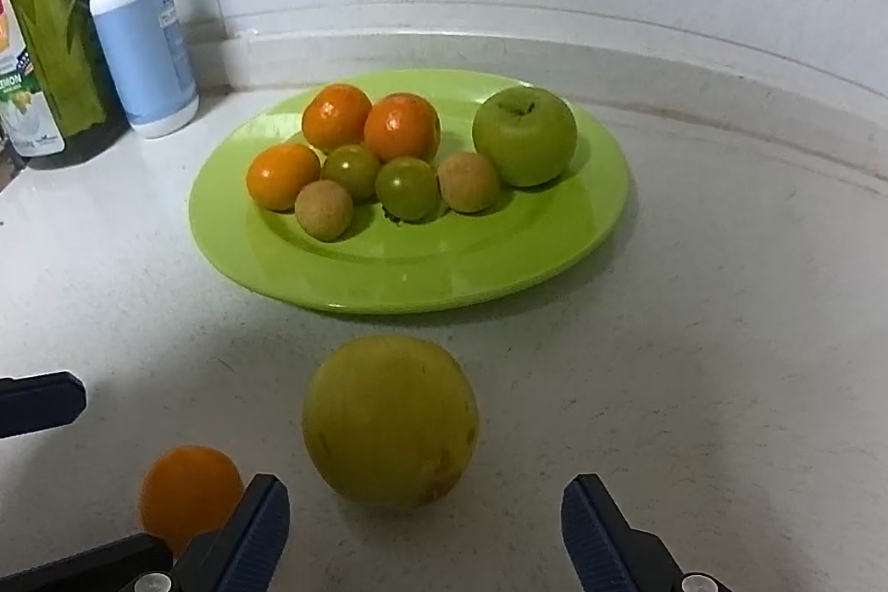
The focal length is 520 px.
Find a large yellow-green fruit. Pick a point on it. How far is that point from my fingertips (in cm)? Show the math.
Where the fingertips would meet: pixel (429, 485), depth ≈ 12.9 cm
Large yellow-green fruit: pixel (391, 422), depth ≈ 12.7 cm
Forward = object depth - fingertip depth = 12.7 - 12.9 = -0.2 cm
Right of the fingertips ≈ -0.9 cm
Down from the fingertips ≈ -1.7 cm
Straight-line distance = √(forward² + right² + down²) = √((-0.2)² + (-0.9)² + (-1.7)²) = 1.9 cm
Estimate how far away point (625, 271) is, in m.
0.22
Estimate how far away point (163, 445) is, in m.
0.17
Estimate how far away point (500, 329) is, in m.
0.20
